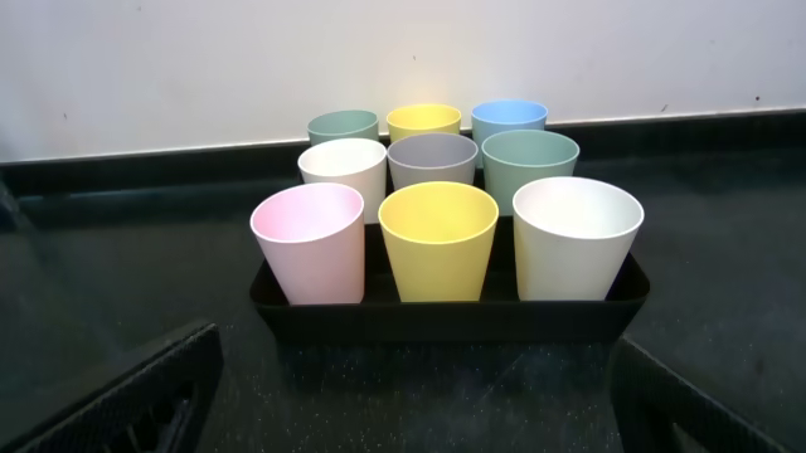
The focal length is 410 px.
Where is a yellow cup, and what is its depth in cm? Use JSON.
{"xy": [437, 214], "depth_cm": 30.8}
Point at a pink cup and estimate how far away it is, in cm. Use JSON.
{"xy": [306, 222], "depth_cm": 31.4}
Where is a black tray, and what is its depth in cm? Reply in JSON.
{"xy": [499, 320], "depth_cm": 27.2}
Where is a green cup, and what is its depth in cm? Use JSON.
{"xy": [530, 145], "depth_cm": 37.5}
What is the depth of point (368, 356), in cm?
28.2
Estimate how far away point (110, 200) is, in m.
0.541
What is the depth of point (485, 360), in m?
0.270
